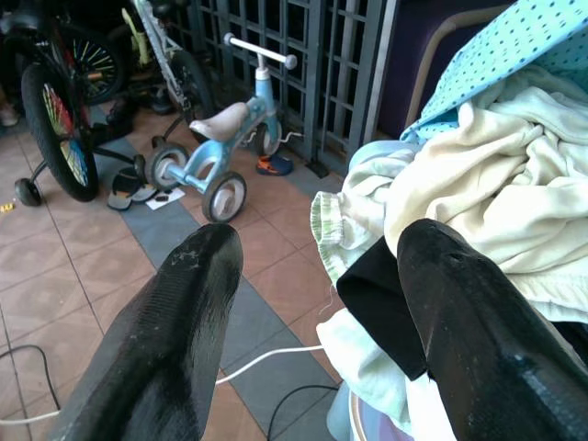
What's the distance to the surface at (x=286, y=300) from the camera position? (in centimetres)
101.0 centimetres
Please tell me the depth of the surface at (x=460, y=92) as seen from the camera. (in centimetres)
22.0 centimetres
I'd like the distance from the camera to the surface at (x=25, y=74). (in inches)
41.2 inches
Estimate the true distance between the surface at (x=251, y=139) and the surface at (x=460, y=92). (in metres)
1.238 metres
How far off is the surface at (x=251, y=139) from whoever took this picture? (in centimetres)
140.4 centimetres
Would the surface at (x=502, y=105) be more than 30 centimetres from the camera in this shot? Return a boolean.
false
